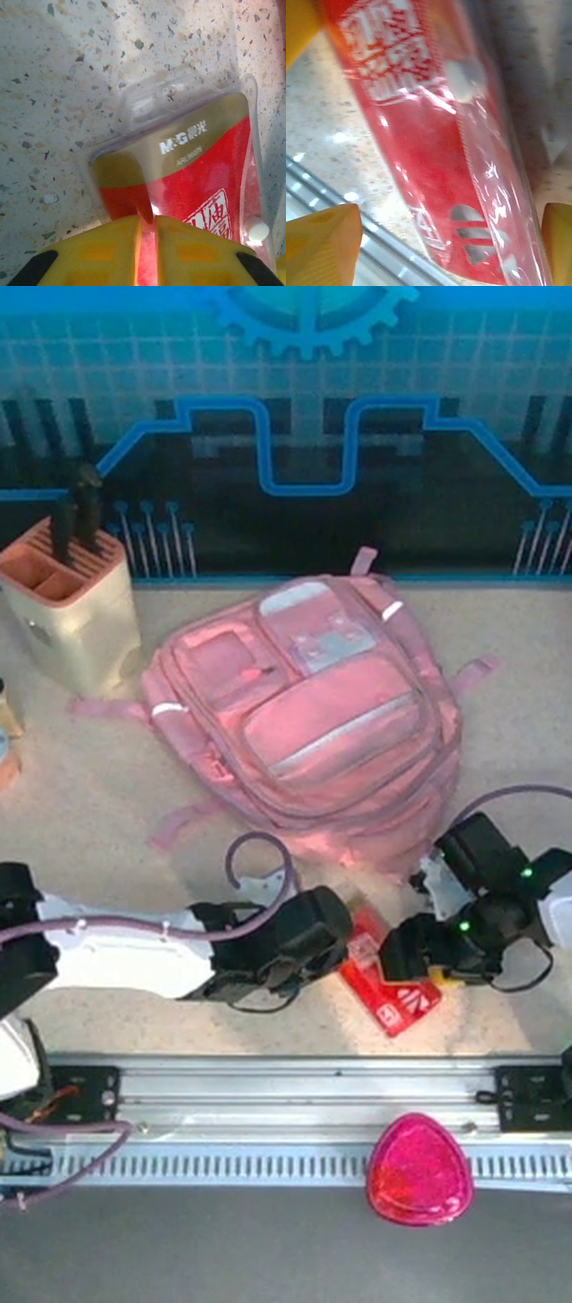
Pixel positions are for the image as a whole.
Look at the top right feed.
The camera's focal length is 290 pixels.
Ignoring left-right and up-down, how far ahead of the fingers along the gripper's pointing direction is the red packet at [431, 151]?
1.6 centimeters.
